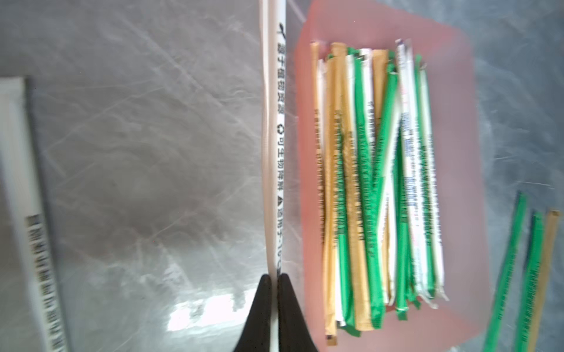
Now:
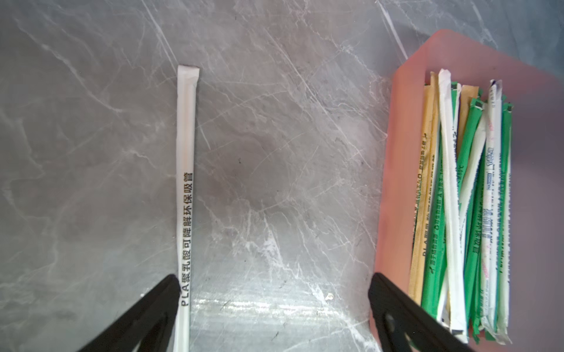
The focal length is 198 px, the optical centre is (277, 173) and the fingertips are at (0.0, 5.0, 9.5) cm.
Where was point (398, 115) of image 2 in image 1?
[303, 95]
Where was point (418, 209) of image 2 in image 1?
[344, 191]
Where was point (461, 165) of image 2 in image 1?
[382, 137]
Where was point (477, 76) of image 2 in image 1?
[384, 37]
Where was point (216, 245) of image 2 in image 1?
[99, 291]
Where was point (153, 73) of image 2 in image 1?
out of view
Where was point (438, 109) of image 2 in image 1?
[345, 82]
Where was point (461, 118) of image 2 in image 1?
[376, 87]
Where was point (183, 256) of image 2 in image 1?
[46, 319]
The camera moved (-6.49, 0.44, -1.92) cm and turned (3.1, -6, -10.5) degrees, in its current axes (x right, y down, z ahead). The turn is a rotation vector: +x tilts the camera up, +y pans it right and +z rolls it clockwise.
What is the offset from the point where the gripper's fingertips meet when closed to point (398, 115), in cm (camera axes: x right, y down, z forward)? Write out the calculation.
Match in image 1: (303, 95)
Lens distortion: small
Corrected for the turn = (303, 95) rotated by (-3.1, 6, 10.5) degrees = (337, 113)
Shift in x = 337 - 398 = -61 px
Pixels from centre = 337 - 277 = 60 px
Depth = (focal length · move right - pixels from centre · move ahead) / shift = (198 · (-6.49) - 60 · (-1.92)) / (-61) = (-1285.02 - (-115.2)) / (-61) = -1169.82 / (-61) = 19.2 cm
Right of the camera ≈ 11.8 cm
Down from the camera ≈ -5.3 cm
From the fingertips = (right, down, depth) - fingertips = (11.8, -5.3, 19.2) - (0.0, 5.0, 9.5) = (11.8, -10.3, 9.7) cm
Would closing now pinch that exact spot? no
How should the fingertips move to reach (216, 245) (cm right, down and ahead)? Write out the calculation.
Match in image 1: (99, 291)
Lens distortion: small
Corrected for the turn = (99, 291) rotated by (-3.1, 6, 10.5) degrees = (111, 264)
Shift in x = 111 - 216 = -105 px
Pixels from centre = 111 - 277 = -166 px
Depth = (focal length · move right - pixels from centre · move ahead) / shift = (198 · (-6.49) - (-166) · (-1.92)) / (-105) = (-1285.02 - 318.72) / (-105) = -1603.74 / (-105) = 15.3 cm
Right of the camera ≈ -4.7 cm
Down from the camera ≈ 5.3 cm
From the fingertips = (right, down, depth) - fingertips = (-4.7, 5.3, 15.3) - (0.0, 5.0, 9.5) = (-4.7, 0.3, 5.8) cm
Would closing now pinch that exact spot? no
